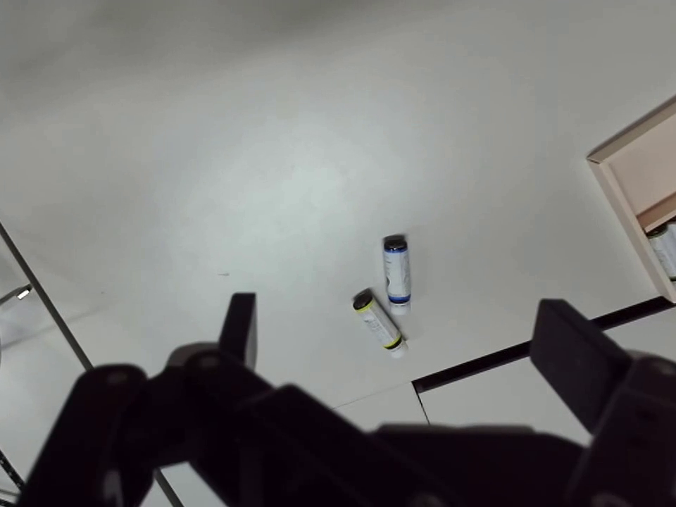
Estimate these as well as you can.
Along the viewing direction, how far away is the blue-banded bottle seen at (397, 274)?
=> 0.544 m
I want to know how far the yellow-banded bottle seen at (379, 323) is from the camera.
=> 0.568 m
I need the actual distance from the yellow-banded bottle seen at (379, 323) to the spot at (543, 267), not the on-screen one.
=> 0.186 m
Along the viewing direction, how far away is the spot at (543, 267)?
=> 0.573 m
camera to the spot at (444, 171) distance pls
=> 0.528 m
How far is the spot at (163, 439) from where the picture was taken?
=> 0.110 m
